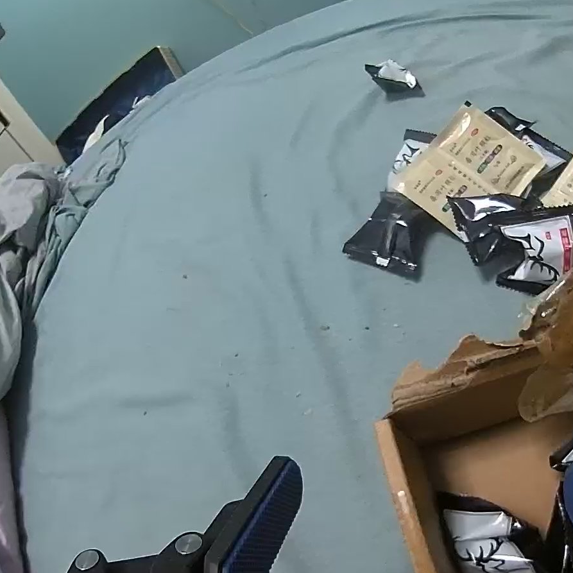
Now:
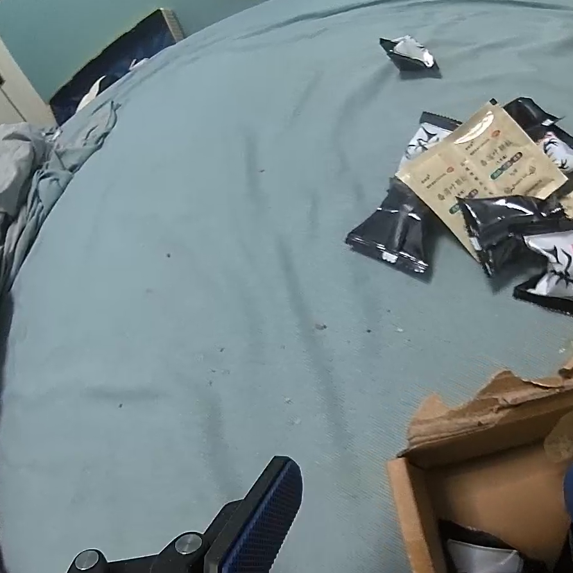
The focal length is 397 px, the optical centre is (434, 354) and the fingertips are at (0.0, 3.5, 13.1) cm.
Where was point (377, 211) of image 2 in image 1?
[368, 221]
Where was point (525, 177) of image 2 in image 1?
[508, 166]
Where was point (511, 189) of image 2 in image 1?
[497, 180]
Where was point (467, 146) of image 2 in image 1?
[451, 148]
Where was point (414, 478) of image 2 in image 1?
[402, 445]
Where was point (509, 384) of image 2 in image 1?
[475, 347]
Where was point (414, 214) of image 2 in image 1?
[402, 221]
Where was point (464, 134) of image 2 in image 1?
[448, 137]
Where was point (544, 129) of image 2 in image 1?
[519, 134]
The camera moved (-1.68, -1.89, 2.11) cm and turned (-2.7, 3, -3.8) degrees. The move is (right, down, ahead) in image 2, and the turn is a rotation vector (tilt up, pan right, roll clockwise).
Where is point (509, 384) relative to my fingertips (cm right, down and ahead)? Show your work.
Match in image 1: (475, 347)
Lens distortion: small
With the camera's turn undone = (475, 347) rotated by (2.7, -3, 3.8) degrees = (455, 330)
Shift in x = 455 - 509 = -54 px
Pixels from centre = 455 - 434 = 21 px
Depth = (focal length * move right - pixels from centre * move ahead) / shift = (397 * (-1.68) - 21 * 2.11) / (-54) = (-666.96 - 44.31) / (-54) = -711.27 / (-54) = 13.2 cm
Right of the camera = (x - centre x) * depth / focal length = (509 - 434) * 13.2 / 397 = 2.5 cm
Down from the camera = (y - centre y) * depth / focal length = (384 - 354) * 13.2 / 397 = 1.0 cm
Offset = (right, down, depth) - fingertips = (2.5, 1.0, 13.2) - (0.0, 3.5, 13.1) = (2.5, -2.5, 0.1) cm
Between the fingers? no
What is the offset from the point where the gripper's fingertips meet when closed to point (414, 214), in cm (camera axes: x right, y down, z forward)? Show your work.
Match in image 1: (402, 221)
Lens distortion: small
With the camera's turn undone = (402, 221) rotated by (2.7, -3, 3.8) degrees = (390, 197)
Shift in x = 390 - 414 = -24 px
Pixels from centre = 390 - 434 = -44 px
Depth = (focal length * move right - pixels from centre * move ahead) / shift = (397 * (-1.68) - (-44) * 2.11) / (-24) = (-666.96 - (-92.84)) / (-24) = -574.12 / (-24) = 23.9 cm
Right of the camera: about -1.3 cm
Down from the camera: about -8.8 cm
Offset = (right, down, depth) - fingertips = (-1.3, -8.8, 23.9) - (0.0, 3.5, 13.1) = (-1.3, -12.3, 10.8) cm
Between the fingers? no
